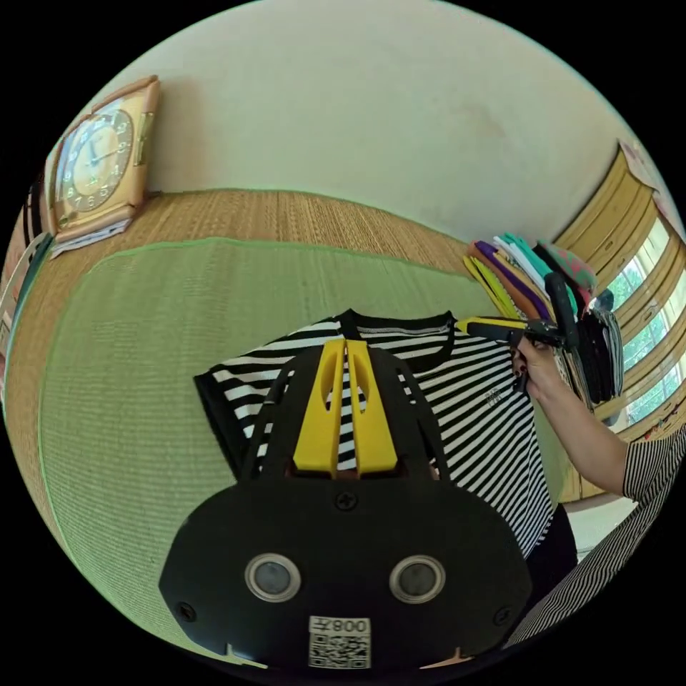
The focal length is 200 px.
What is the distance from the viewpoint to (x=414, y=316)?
38.8 cm

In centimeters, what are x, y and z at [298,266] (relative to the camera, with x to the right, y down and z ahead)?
(-8.7, -15.2, 34.3)

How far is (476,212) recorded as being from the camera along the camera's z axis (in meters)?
0.667

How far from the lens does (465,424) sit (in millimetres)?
302

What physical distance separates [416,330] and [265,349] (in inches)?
10.43

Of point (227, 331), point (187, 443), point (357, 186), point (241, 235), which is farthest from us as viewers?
point (357, 186)

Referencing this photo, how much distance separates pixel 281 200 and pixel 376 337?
1.500 ft

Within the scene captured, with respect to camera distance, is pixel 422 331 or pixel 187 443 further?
pixel 422 331

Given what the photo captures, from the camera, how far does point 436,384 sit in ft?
1.039

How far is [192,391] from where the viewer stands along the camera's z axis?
202 millimetres

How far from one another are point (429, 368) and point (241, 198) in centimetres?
60.0

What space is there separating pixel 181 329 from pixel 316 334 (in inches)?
7.75

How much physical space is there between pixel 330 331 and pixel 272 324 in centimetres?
8.5

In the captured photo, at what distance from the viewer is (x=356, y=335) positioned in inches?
11.59

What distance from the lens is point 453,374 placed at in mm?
345

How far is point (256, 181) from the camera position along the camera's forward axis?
0.416 meters

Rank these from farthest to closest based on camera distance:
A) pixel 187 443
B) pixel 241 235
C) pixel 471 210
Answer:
pixel 471 210 → pixel 241 235 → pixel 187 443

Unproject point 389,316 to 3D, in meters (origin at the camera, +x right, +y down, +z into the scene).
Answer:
(0.082, -0.060, 0.362)

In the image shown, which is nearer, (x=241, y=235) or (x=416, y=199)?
(x=241, y=235)

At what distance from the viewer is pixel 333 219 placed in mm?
463

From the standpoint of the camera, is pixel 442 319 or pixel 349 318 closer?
pixel 349 318

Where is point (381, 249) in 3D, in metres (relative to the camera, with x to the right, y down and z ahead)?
(0.091, -0.256, 0.470)

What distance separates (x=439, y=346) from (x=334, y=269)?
9.87 inches
